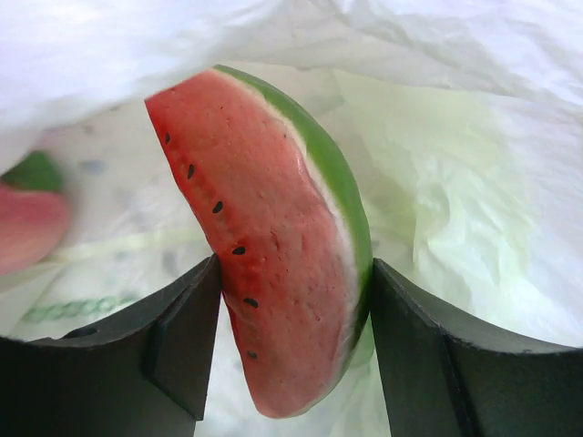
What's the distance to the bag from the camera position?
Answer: 20 cm
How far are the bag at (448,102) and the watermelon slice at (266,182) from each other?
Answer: 13 cm
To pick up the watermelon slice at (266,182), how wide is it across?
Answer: 6 cm
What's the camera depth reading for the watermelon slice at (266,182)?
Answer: 12 cm
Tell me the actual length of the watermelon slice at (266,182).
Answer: 12 cm
